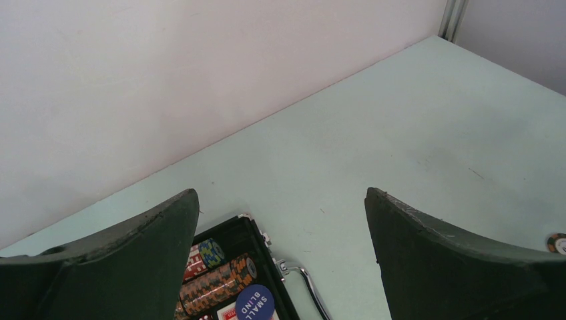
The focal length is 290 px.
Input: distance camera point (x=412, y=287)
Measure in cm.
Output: 9.5 cm
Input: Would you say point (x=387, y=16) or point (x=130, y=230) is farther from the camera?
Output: Point (x=387, y=16)
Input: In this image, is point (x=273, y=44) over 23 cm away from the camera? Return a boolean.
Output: True
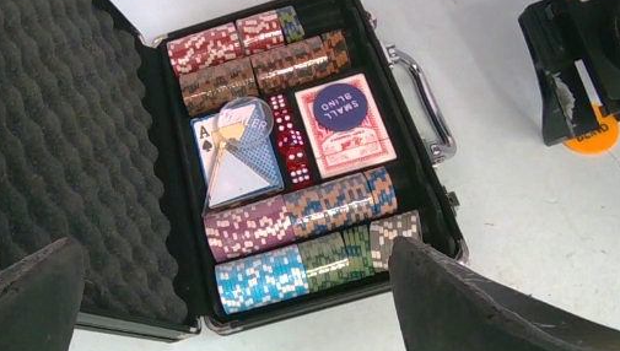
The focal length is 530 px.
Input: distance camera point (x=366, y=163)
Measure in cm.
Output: 45.6 cm
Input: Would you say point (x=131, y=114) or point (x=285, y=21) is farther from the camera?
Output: Point (x=285, y=21)
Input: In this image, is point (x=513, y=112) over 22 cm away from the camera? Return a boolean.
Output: True
